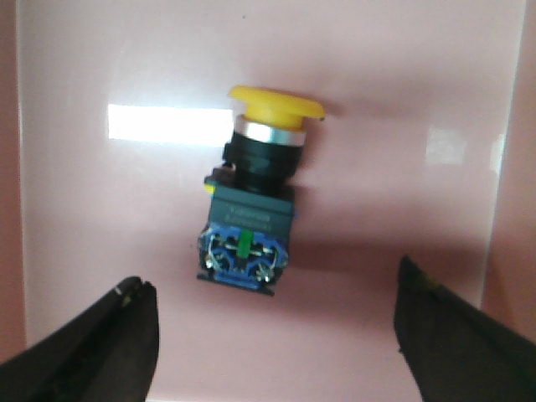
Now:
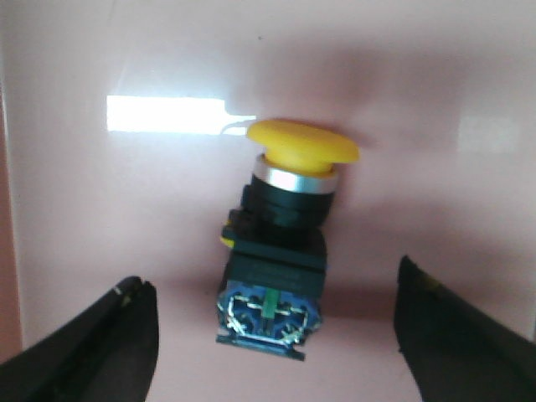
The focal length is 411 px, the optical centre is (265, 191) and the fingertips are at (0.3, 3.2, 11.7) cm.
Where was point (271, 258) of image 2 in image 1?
[246, 203]
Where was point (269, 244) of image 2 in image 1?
[244, 190]
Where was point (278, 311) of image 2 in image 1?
[252, 252]
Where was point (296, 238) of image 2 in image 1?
[268, 187]
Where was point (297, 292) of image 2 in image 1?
[268, 233]
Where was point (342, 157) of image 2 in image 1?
[310, 112]
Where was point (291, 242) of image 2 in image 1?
[264, 190]
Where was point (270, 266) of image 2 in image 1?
[245, 209]
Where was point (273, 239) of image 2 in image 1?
[248, 187]
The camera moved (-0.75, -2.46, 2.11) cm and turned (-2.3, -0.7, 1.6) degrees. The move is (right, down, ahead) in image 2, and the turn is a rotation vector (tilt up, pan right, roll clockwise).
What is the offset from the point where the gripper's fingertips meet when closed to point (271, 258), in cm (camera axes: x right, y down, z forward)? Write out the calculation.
Same point in image 1: (246, 203)
Lens distortion: small
Without the rotation = (246, 203) rotated by (2.3, 0.7, -1.6) degrees = (251, 187)
Shift in y = 187 - 258 = -71 px
Pixels from centre = 187 - 191 = -4 px
Depth = (focal length · move down - pixels from centre · move ahead) / shift = (411 · (-2.46) - (-4) · 2.11) / (-71) = (-1011.06 - (-8.44)) / (-71) = -1002.62 / (-71) = 14.1 cm
Right of the camera = (x - centre x) · depth / focal length = (271 - 265) · 14.1 / 411 = 0.2 cm
Down from the camera = (y - centre y) · depth / focal length = (258 - 191) · 14.1 / 411 = 2.3 cm
Offset = (right, down, depth) - fingertips = (0.2, 2.3, 14.1) - (0.3, 3.2, 11.7) = (-0.1, -0.9, 2.4) cm
Would the fingertips close on that exact spot? no
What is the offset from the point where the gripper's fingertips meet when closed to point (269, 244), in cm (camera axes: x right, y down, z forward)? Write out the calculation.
Same point in image 1: (244, 190)
Lens distortion: small
Without the rotation = (244, 190) rotated by (2.3, 0.7, -1.6) degrees = (249, 174)
Shift in y = 174 - 244 = -70 px
Pixels from centre = 174 - 191 = -17 px
Depth = (focal length · move down - pixels from centre · move ahead) / shift = (411 · (-2.46) - (-17) · 2.11) / (-70) = (-1011.06 - (-35.87)) / (-70) = -975.19 / (-70) = 13.9 cm
Right of the camera = (x - centre x) · depth / focal length = (269 - 265) · 13.9 / 411 = 0.1 cm
Down from the camera = (y - centre y) · depth / focal length = (244 - 191) · 13.9 / 411 = 1.8 cm
Offset = (right, down, depth) - fingertips = (0.1, 1.8, 13.9) - (0.3, 3.2, 11.7) = (-0.2, -1.4, 2.2) cm
Would the fingertips close on that exact spot? no
